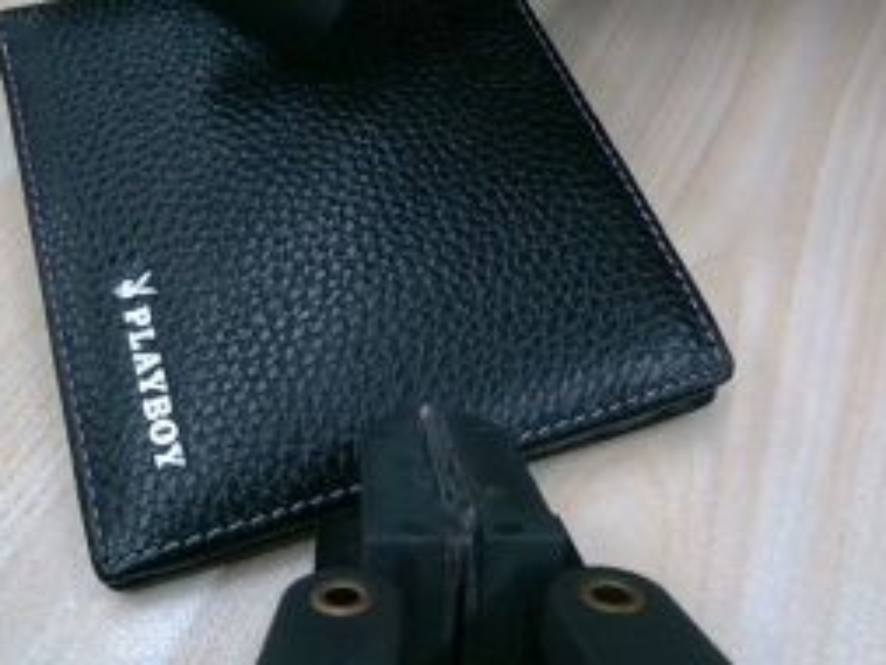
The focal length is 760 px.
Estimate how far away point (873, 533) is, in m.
0.114
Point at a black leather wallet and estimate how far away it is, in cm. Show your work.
Location: (348, 236)
Edge pixels: (46, 302), (635, 191)
Size in the image = √((635 - 46)² + (302 - 191)²) = 599 px
Physical size ≈ 9.8 cm
Distance from the camera = focal length · physical size / size in the image = 760 · 9.8 / 599 = 12.4 cm
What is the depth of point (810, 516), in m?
0.115
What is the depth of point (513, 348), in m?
0.116
